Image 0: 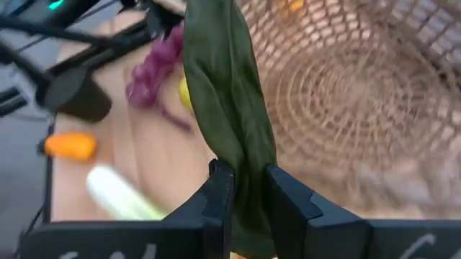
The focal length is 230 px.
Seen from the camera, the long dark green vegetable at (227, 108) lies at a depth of 110 millimeters.
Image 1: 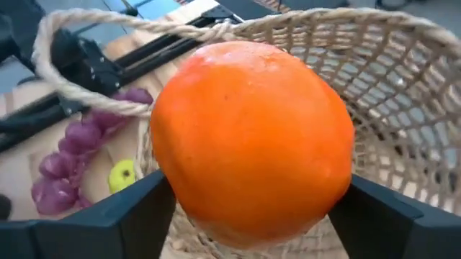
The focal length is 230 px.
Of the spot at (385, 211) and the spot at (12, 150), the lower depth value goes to the spot at (385, 211).
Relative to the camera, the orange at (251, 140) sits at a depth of 66 millimeters.
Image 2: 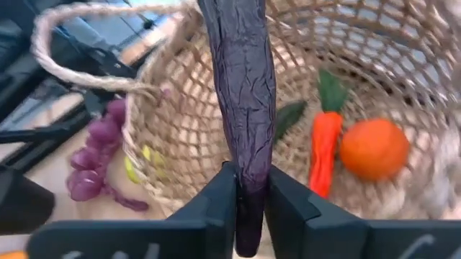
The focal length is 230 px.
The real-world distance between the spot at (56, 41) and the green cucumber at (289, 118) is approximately 453 millimeters.
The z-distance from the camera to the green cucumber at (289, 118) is 381 millimeters.
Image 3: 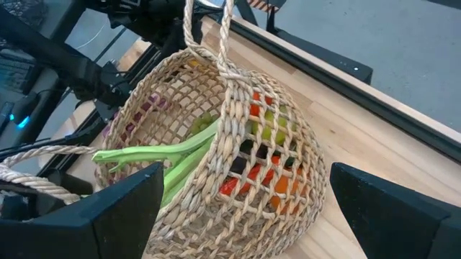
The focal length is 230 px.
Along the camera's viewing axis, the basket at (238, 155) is 246 millimeters out.
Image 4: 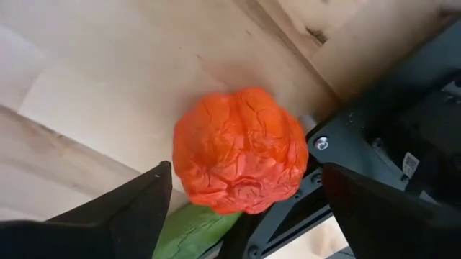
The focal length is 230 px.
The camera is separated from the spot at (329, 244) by 275 millimeters.
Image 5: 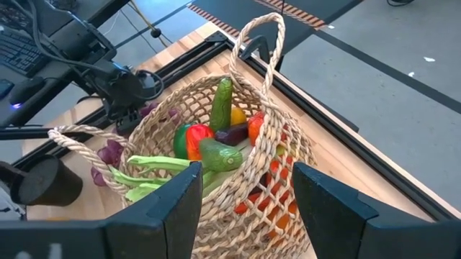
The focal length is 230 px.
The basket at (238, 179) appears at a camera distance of 272 millimeters.
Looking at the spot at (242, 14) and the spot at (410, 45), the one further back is the spot at (242, 14).
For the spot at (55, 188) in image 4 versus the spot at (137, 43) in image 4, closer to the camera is the spot at (137, 43) in image 4.
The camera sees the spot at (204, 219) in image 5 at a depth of 263 millimeters.
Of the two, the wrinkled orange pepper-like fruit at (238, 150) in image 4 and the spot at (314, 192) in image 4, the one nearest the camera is the wrinkled orange pepper-like fruit at (238, 150) in image 4.
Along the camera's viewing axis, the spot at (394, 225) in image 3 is 72 millimeters out.
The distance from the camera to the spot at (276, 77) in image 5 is 616 millimeters.
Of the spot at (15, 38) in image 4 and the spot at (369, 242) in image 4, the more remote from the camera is the spot at (15, 38) in image 4.
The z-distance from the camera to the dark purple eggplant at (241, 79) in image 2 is 90 millimeters.
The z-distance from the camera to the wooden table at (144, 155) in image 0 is 453 millimeters.
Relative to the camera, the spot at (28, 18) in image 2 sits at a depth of 414 millimeters.
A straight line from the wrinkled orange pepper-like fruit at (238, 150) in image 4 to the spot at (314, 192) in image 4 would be 127 millimeters long.
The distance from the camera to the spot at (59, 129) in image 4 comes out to 150 millimeters.
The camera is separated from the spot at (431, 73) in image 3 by 1089 millimeters.
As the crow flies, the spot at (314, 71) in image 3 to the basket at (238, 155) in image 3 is 294 millimeters.
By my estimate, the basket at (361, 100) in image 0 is 384 millimeters from the camera.
